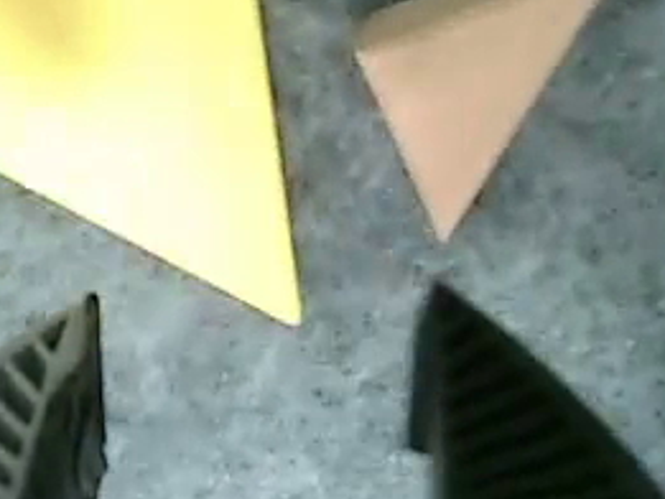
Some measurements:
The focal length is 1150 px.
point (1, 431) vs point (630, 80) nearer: point (1, 431)
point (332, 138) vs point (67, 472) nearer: point (67, 472)
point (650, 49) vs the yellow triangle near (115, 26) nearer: the yellow triangle near (115, 26)
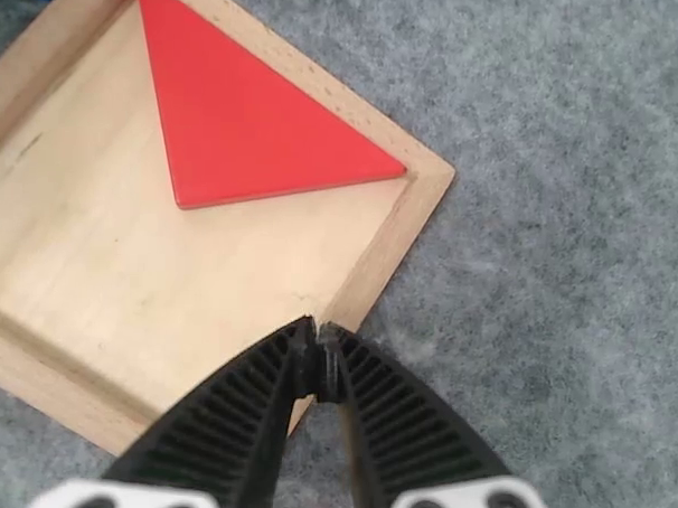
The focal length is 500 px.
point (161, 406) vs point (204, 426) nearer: point (204, 426)
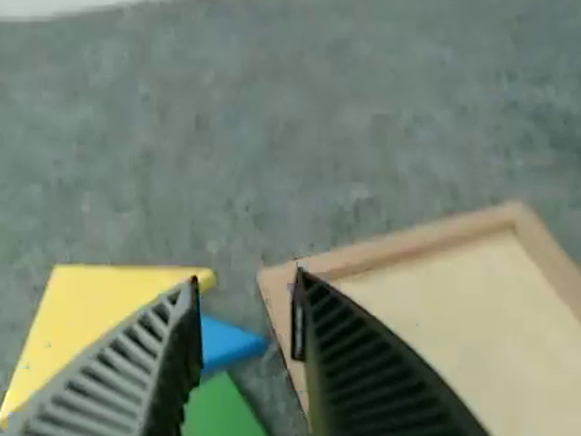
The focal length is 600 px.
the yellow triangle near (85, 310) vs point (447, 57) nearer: the yellow triangle near (85, 310)
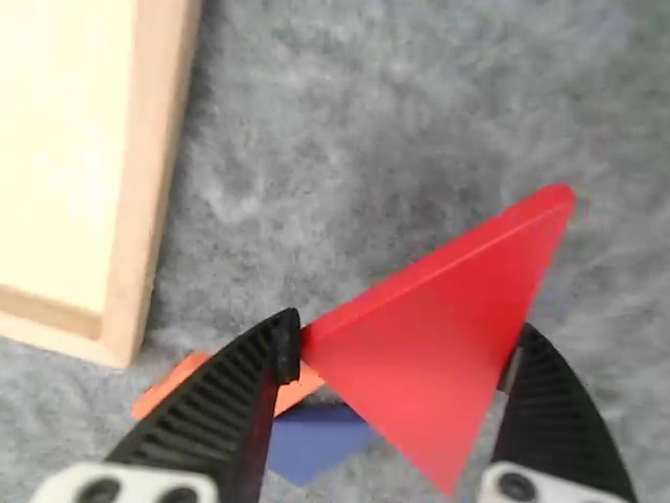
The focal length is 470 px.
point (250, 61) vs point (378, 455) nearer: point (250, 61)
